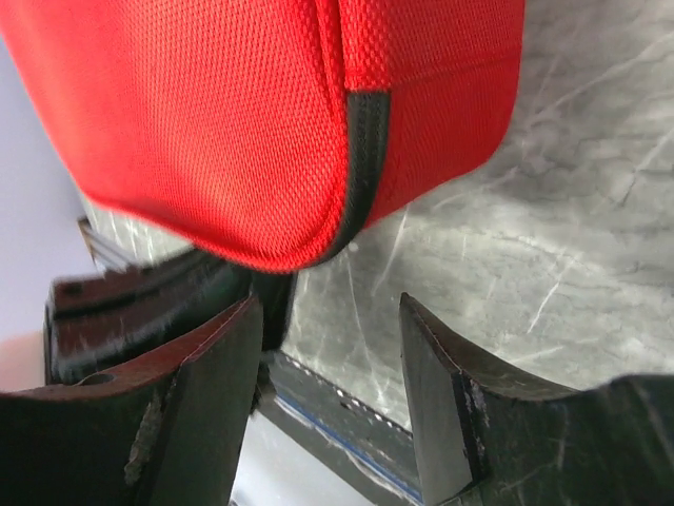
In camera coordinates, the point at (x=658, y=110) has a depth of 4.9 in.
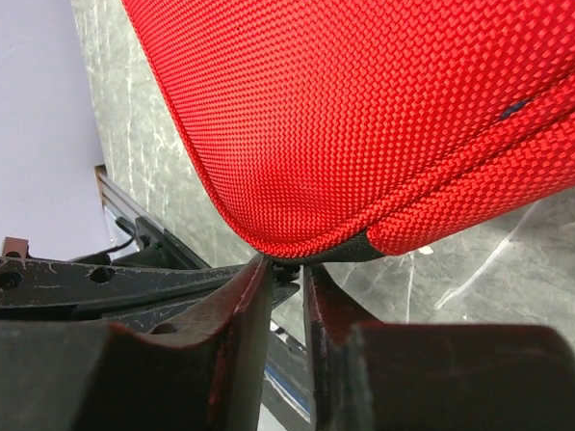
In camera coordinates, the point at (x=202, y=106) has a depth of 4.7 in.
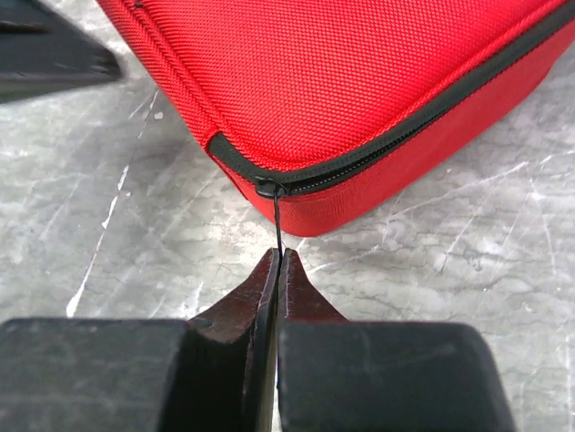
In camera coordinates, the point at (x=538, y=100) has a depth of 8.8 in.
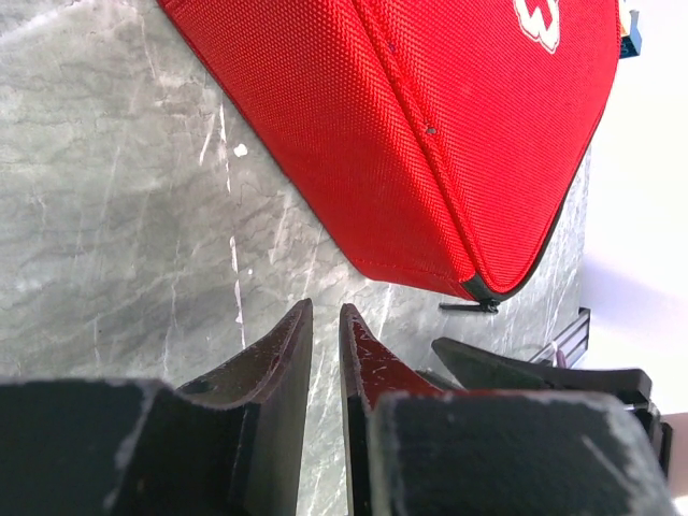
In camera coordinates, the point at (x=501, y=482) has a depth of 1.2 in.
